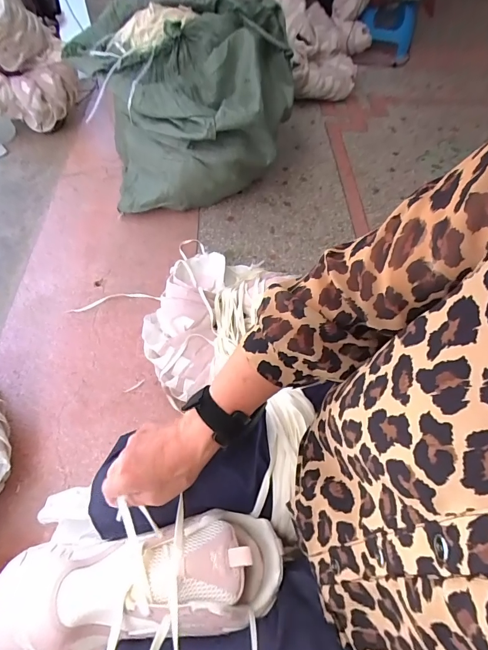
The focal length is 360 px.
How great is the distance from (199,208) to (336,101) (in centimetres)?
105.7

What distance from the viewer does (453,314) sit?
0.203 metres

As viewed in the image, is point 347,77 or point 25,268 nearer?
point 25,268

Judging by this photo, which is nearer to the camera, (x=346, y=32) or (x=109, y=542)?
(x=109, y=542)

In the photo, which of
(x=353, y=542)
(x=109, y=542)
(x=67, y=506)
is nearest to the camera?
(x=353, y=542)

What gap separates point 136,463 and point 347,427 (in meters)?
0.199

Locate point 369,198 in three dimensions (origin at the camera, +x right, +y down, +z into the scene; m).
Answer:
(0.483, -0.488, 1.364)

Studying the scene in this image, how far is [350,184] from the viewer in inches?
55.84

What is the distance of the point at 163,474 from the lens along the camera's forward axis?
341 millimetres

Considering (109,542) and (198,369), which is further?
(198,369)

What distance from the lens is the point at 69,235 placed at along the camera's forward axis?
1.162 meters

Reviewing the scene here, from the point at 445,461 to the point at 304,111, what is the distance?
70.80 inches

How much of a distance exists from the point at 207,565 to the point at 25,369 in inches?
30.32

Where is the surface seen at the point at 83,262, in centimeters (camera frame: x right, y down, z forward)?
(-49.5, -19.2, 110.1)

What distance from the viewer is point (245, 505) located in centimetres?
41.9

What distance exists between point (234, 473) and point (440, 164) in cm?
163.3

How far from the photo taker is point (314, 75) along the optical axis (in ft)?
5.460

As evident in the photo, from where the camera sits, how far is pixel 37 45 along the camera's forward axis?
1.176 metres

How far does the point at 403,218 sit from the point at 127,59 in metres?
1.089

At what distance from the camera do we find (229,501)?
0.413m

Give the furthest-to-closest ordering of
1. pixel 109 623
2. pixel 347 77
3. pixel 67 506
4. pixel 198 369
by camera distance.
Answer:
pixel 347 77, pixel 198 369, pixel 67 506, pixel 109 623

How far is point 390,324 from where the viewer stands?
0.912 ft

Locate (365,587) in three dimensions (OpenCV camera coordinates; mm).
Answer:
(92, 199, 282)
